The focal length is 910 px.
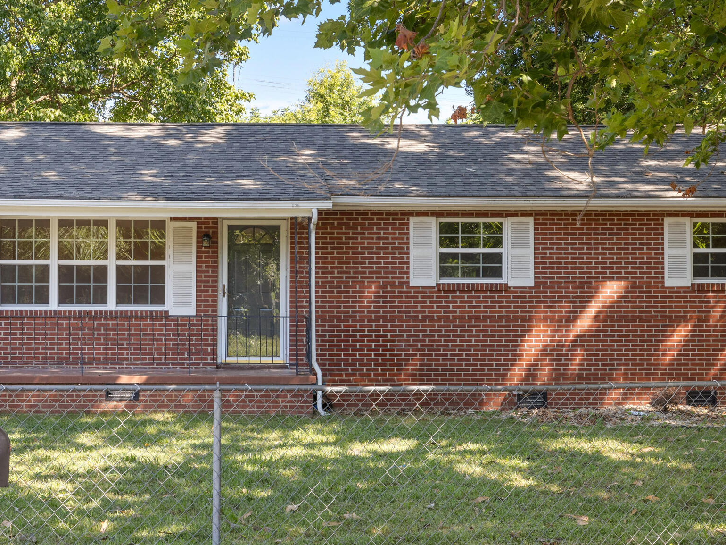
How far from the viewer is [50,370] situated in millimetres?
13033

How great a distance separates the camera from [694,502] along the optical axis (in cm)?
757

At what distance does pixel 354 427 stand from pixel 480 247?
13.8ft

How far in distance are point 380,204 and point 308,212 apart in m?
1.17

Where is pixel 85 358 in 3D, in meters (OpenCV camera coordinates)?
(-4.14, 1.28, 13.37)

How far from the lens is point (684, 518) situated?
7053mm

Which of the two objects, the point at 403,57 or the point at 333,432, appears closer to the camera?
the point at 403,57

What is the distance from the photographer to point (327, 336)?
1394 centimetres

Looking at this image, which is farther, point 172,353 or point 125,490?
point 172,353

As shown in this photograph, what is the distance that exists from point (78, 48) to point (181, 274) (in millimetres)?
9174

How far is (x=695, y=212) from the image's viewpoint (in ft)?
47.3

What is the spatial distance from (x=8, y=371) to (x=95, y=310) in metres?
1.56

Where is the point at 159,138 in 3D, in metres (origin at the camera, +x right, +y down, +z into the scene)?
(-3.68, -2.42, 16.28)

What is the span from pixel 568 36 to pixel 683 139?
1188cm

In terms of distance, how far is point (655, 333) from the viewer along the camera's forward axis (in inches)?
569

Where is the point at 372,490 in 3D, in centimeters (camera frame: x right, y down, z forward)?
(8, 189, 792)

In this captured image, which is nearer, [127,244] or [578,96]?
[127,244]

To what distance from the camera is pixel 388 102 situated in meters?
4.17

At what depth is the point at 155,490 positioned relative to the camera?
781 centimetres

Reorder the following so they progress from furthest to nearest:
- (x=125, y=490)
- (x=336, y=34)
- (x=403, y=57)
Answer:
(x=125, y=490) > (x=336, y=34) > (x=403, y=57)

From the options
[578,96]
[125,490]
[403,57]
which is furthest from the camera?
[578,96]

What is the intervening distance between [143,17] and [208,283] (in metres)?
8.16

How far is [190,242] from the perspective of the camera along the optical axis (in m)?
13.9
